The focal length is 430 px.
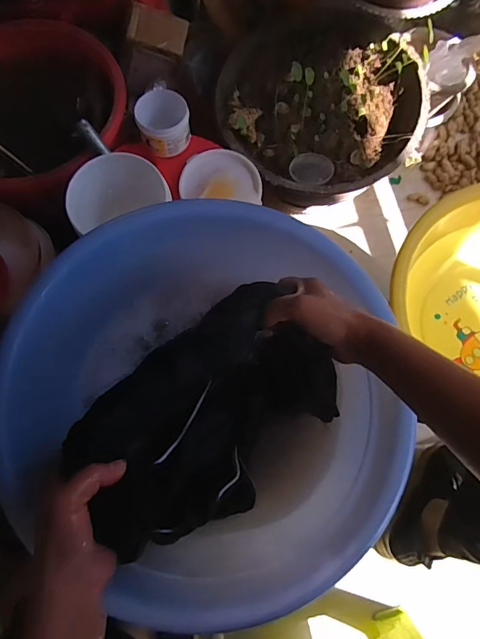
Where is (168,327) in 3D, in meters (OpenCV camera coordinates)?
(-0.093, 0.011, 0.562)

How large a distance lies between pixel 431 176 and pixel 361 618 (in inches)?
33.36

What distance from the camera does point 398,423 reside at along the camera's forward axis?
0.427 meters

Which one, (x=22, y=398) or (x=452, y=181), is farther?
(x=452, y=181)

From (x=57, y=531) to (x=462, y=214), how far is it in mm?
569

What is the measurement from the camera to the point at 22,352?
1.466 feet

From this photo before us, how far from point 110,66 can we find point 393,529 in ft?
2.839

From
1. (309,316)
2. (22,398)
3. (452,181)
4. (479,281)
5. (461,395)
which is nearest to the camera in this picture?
(461,395)

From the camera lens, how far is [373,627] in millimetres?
712

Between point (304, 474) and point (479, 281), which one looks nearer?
point (304, 474)

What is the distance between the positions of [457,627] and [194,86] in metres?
1.032

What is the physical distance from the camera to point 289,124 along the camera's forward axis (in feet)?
2.478

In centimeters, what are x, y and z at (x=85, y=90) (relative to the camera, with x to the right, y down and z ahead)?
(-24.5, -36.4, 68.7)

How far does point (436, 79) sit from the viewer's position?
742 millimetres

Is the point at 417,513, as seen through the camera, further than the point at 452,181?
No

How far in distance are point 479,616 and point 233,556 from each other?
0.535m

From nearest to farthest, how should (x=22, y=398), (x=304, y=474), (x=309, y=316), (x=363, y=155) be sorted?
(x=309, y=316) < (x=22, y=398) < (x=304, y=474) < (x=363, y=155)

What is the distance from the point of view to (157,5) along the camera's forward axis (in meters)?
0.792

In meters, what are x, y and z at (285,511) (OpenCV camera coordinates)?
(0.054, 0.227, 0.512)

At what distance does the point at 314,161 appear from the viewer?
71.7cm

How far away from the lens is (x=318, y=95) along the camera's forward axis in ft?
2.541

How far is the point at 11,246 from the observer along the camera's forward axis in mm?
666

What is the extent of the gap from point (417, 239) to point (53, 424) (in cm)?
48.1
